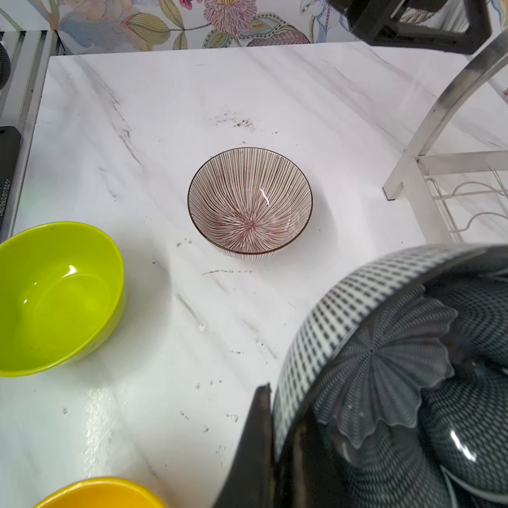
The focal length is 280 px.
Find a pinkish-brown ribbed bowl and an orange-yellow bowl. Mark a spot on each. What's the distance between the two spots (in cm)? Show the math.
Pinkish-brown ribbed bowl: at (249, 199), depth ~ 31.1 cm
Orange-yellow bowl: at (97, 492), depth ~ 16.2 cm
Difference in the image plane ~ 19.1 cm
Depth difference = 31.1 - 16.2 = 14.9 cm
Total distance = sqrt(difference in the image plane**2 + depth difference**2) = sqrt(19.1**2 + 14.9**2) = 24.2 cm
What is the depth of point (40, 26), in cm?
44.6
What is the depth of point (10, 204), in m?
0.301
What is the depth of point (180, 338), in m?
0.254
